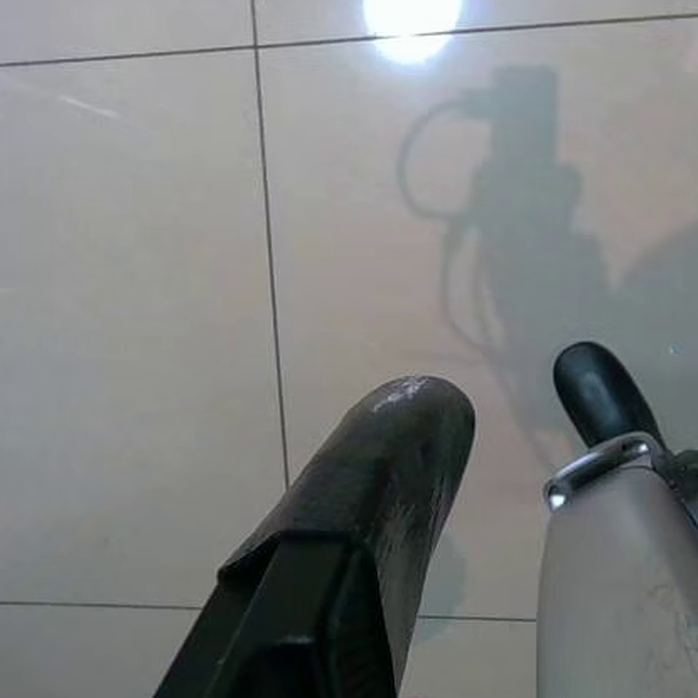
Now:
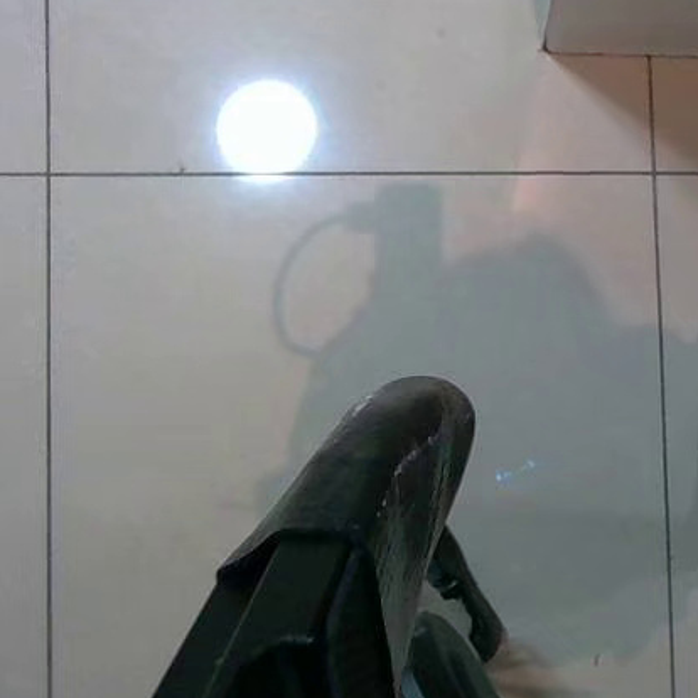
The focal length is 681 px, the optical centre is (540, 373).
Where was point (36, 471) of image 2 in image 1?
[264, 333]
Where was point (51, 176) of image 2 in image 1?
[259, 48]
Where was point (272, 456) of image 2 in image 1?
[470, 322]
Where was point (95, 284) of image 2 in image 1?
[303, 155]
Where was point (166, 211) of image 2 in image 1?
[363, 78]
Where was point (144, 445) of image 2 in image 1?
[354, 311]
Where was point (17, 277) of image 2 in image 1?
[236, 151]
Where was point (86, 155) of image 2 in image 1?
[288, 25]
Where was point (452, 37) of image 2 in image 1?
out of view
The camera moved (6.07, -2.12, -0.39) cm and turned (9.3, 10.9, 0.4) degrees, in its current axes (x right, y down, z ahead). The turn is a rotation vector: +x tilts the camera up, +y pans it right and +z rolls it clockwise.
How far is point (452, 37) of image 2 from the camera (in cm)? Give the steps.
In image 1: out of view, so can't triangulate
Depth ≈ 64.4 cm
